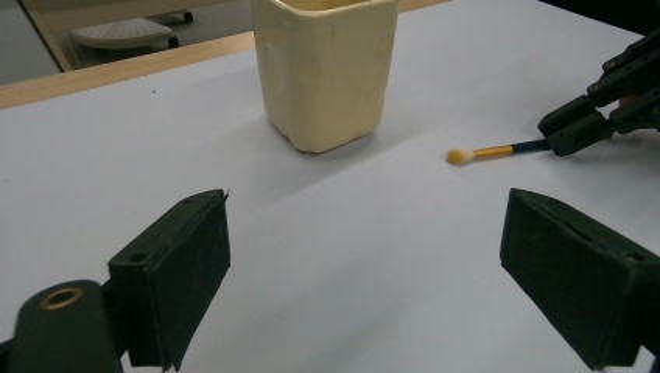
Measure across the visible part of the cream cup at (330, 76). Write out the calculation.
True size ≈ 9.6 cm
Opposite edges: (260, 76), (388, 76)
Apparent size = 388 - 260 = 128 px
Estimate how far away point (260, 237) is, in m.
0.215
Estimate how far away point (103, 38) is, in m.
1.504
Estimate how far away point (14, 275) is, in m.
0.193
